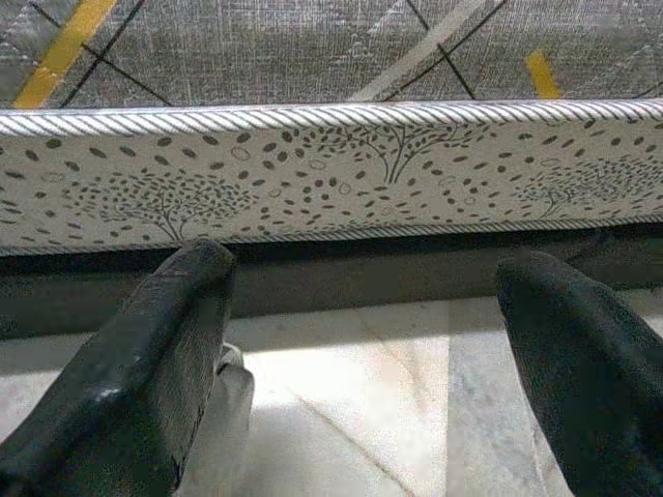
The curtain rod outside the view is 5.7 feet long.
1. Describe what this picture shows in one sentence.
Two dark gripper fingers are held over a pale, marble-like floor beside a dark bed frame, which supports a mattress with a tree-patterned side and a grey patterned cover on top.
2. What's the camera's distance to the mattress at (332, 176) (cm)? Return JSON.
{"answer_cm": 24.4}
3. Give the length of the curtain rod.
5.7 feet
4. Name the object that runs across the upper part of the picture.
It is a mattress with a leaf and tree print along its side.
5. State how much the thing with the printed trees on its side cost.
I can't tell its price from the photo.
